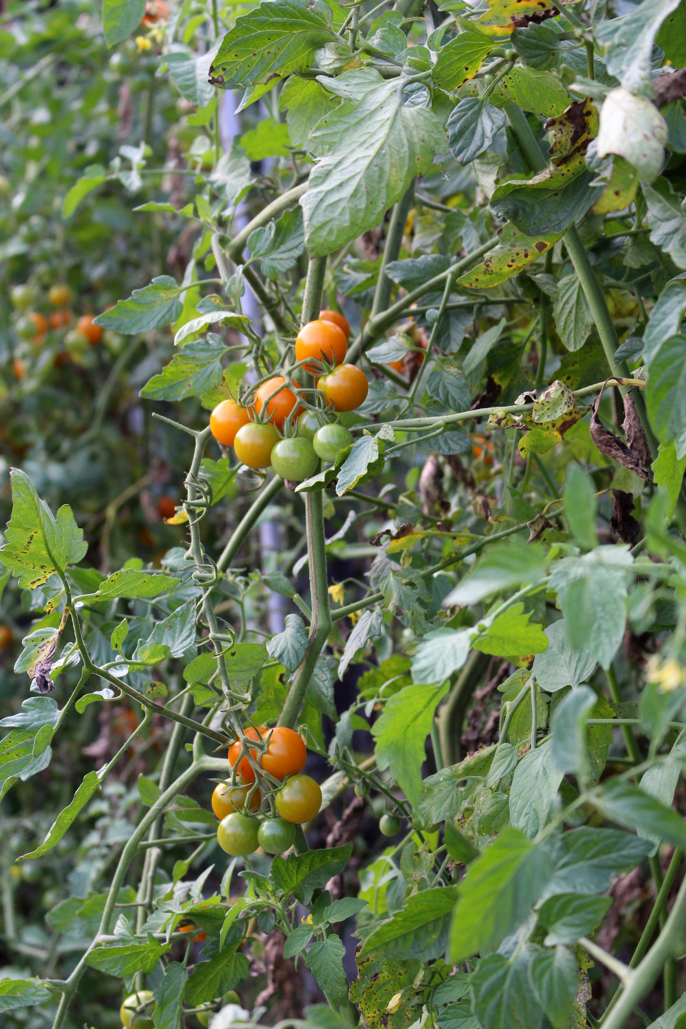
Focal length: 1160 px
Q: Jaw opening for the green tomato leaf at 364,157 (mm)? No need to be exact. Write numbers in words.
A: Sixty-six millimetres.
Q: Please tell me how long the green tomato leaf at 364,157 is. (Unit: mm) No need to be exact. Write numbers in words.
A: One hundred fifteen millimetres.
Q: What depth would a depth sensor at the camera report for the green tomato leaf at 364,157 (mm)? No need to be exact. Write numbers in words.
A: Six hundred eighty-three millimetres.
